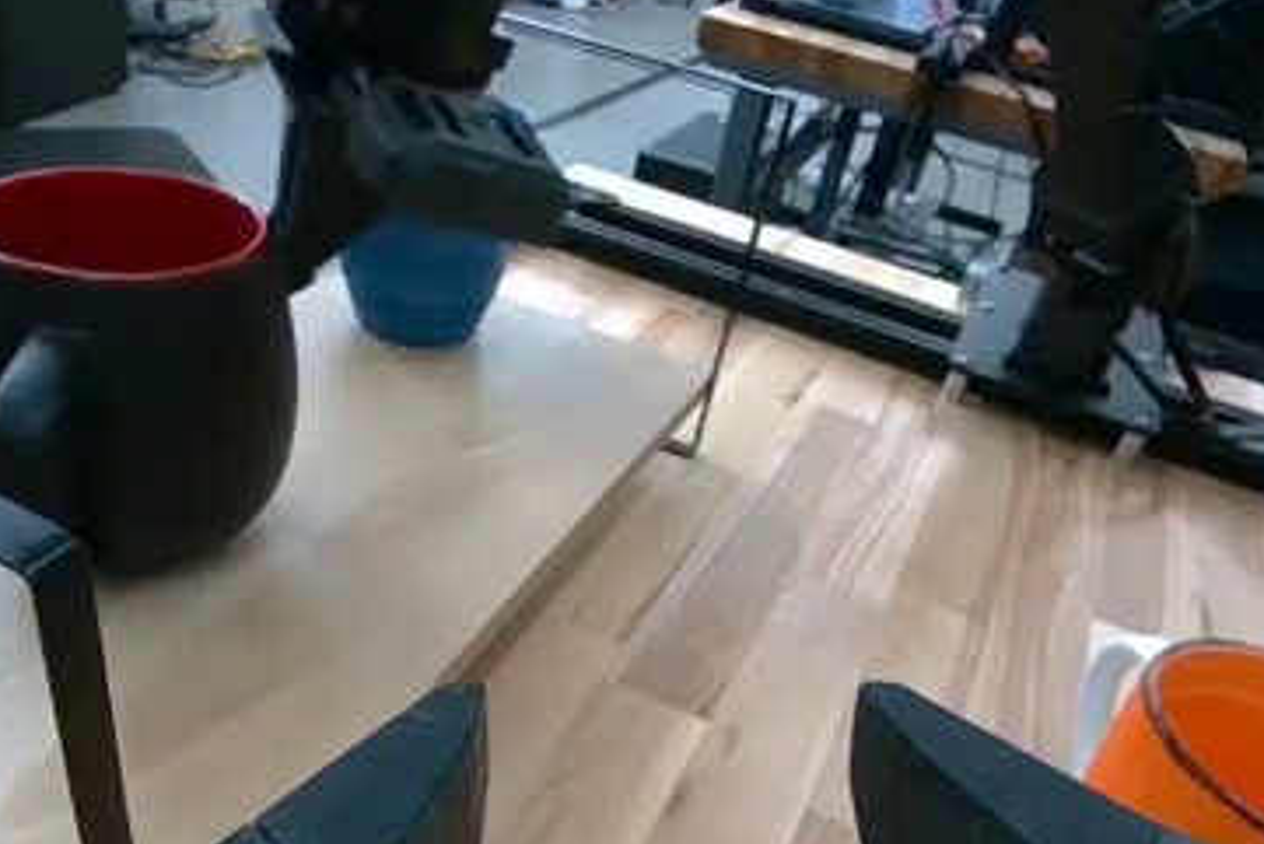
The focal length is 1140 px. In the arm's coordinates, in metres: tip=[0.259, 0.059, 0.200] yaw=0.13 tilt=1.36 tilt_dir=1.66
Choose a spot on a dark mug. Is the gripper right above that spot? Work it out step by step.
Dark mug: pixel (110, 306)
Where the gripper would land: below the picture
Offset right in the picture: about -0.129 m
Offset up in the picture: about 0.207 m
Picture right, in the arm's axes = (cos(yaw), sin(yaw)) = (cos(0.13), sin(0.13)) = (0.992, 0.130)
Picture up, in the arm's axes = (-sin(yaw), cos(yaw)) = (-0.130, 0.992)
Move = offset right * picture right + offset up * picture up = -0.129 * (0.992, 0.130) + 0.207 * (-0.130, 0.992) = (-0.155, 0.189) m
New position = tip + move = (0.259, 0.059) + (-0.155, 0.189) = (0.104, 0.248) m
Length of the move = sqrt((-0.155)^2 + 0.189^2) = 0.244 m
Lined up (within 0.02 m)? 0.244 >= 0.02, so no
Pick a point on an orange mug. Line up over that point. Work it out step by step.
Orange mug: pixel (1248, 751)
Where the gripper would land: below the picture
Offset right in the picture: about 0.214 m
Offset up in the picture: about 0.172 m
Picture right, in the arm's axes = (cos(yaw), sin(yaw)) = (cos(0.13), sin(0.13)) = (0.992, 0.130)
Picture up, in the arm's axes = (-sin(yaw), cos(yaw)) = (-0.130, 0.992)
Move = offset right * picture right + offset up * picture up = 0.214 * (0.992, 0.130) + 0.172 * (-0.130, 0.992) = (0.190, 0.198) m
New position = tip + move = (0.259, 0.059) + (0.190, 0.198) = (0.449, 0.257) m
Length of the move = sqrt(0.190^2 + 0.198^2) = 0.274 m
Already lined up (within 0.02 m)? 0.274 >= 0.02, so no
